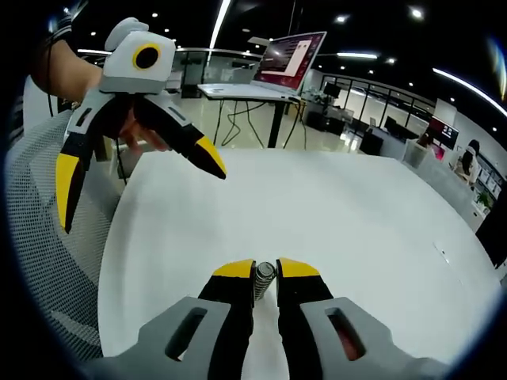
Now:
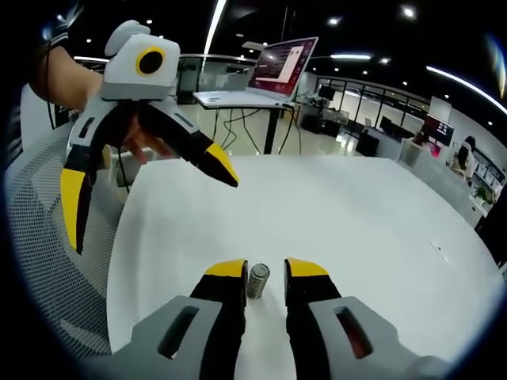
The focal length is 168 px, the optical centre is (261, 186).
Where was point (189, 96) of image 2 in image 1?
[194, 89]
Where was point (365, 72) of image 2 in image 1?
[371, 71]
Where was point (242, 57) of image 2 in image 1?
[248, 52]
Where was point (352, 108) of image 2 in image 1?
[357, 107]
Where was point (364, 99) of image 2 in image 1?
[370, 98]
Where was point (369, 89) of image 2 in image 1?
[375, 88]
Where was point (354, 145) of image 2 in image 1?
[358, 143]
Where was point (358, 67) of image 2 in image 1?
[364, 66]
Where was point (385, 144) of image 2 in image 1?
[389, 144]
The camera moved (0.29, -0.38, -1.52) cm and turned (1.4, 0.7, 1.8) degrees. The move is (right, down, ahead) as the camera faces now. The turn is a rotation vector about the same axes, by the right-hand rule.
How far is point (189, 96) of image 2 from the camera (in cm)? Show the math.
Same point in image 1: (194, 89)
Lens distortion: too large to triangulate
Estimated depth ≈ 458.0 cm
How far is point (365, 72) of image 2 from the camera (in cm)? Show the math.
Same point in image 1: (371, 71)
Lens distortion: too large to triangulate
Estimated depth ≈ 371.1 cm
